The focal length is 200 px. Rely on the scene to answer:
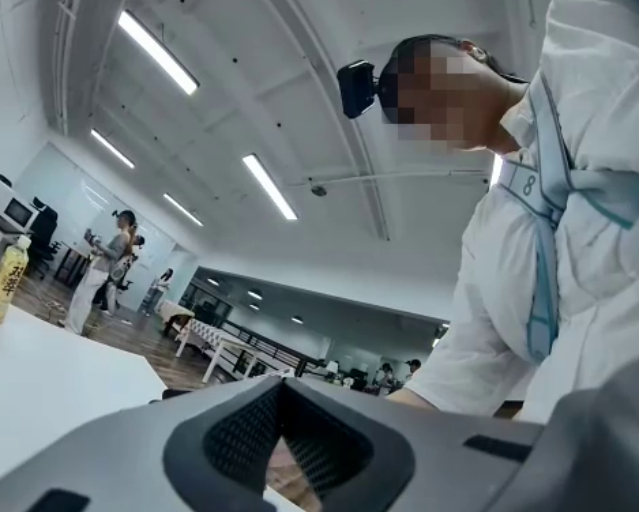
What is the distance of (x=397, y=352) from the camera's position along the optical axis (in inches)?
179.79

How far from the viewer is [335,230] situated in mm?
4209

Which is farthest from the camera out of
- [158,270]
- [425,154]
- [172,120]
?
[158,270]

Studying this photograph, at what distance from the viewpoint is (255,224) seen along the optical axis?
5275mm

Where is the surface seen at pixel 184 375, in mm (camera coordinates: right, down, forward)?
(-1806, 1625, 2147)

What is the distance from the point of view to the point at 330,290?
143.22 inches

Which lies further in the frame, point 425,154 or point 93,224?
point 93,224

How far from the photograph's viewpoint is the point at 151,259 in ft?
13.807

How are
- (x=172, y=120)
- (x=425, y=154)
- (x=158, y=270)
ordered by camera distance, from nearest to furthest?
1. (x=425, y=154)
2. (x=172, y=120)
3. (x=158, y=270)

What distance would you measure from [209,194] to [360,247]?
12.374ft

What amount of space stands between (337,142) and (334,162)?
34.7cm

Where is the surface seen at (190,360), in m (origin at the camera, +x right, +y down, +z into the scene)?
(-2.203, 1.797, 2.836)

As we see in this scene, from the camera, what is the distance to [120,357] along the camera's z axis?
0.424 metres

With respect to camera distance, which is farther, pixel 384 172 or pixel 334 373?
pixel 334 373

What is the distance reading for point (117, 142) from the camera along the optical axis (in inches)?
123.38

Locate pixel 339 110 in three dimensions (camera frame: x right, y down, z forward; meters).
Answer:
(0.264, -1.565, 2.054)

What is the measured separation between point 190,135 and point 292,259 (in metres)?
3.138

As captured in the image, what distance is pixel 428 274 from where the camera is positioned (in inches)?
122.91

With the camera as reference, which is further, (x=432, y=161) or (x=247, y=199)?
(x=247, y=199)

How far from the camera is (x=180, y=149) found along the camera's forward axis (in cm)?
343.2

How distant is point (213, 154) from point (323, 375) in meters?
4.543

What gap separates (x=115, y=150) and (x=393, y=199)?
520.2cm

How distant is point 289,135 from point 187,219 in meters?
4.016
